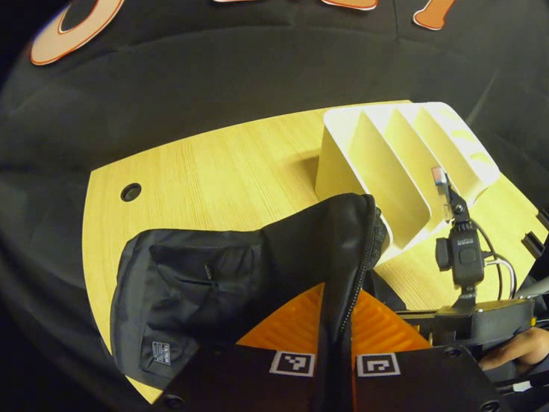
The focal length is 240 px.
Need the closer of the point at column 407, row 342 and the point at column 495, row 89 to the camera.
The point at column 407, row 342

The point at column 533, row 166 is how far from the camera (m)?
About 0.620 meters

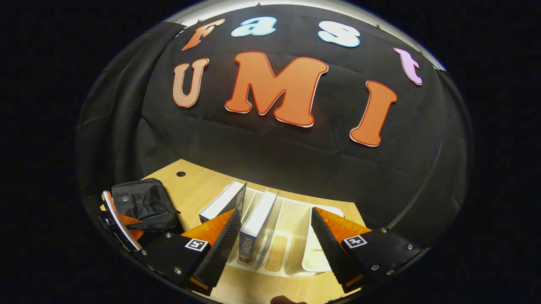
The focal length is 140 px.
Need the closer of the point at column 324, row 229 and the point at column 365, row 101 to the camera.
The point at column 324, row 229

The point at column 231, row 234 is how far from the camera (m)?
About 0.103 meters

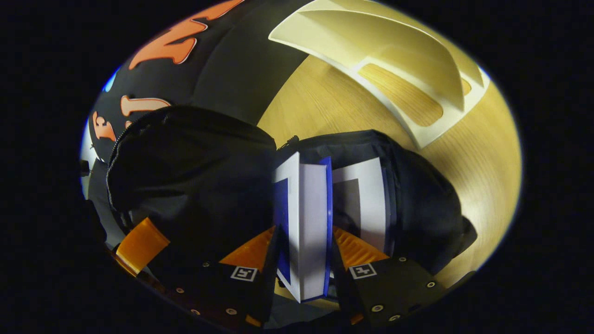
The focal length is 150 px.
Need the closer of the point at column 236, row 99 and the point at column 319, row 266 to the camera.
The point at column 319, row 266

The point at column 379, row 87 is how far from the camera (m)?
About 0.175 meters

